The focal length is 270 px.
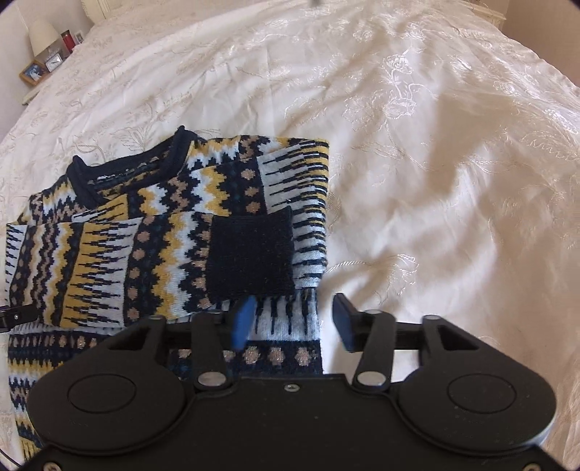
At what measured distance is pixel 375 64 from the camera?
31.4 cm

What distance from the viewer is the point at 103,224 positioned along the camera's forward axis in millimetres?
232

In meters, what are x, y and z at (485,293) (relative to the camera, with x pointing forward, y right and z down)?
(0.174, 0.155, 0.046)

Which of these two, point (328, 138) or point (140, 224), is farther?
point (328, 138)

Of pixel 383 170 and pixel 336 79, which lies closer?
pixel 383 170

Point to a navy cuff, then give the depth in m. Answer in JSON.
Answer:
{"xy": [249, 254], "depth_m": 0.195}

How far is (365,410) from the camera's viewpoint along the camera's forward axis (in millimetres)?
46

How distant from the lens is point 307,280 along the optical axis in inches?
7.19

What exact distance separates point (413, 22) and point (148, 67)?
1.929 ft

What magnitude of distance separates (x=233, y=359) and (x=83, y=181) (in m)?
0.298

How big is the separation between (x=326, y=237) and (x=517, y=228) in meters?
0.173

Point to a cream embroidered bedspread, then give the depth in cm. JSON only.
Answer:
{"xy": [435, 144], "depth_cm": 24.4}

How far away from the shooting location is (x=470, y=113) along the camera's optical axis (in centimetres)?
24.7

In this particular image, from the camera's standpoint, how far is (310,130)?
0.858 ft

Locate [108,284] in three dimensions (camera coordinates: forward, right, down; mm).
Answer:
(200, -166, 44)

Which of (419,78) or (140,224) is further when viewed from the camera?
(419,78)

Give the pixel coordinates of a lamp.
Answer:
(42, 33)

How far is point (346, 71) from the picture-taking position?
1.045 ft

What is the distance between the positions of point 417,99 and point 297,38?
0.266 m

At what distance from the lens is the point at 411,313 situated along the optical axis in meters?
0.179
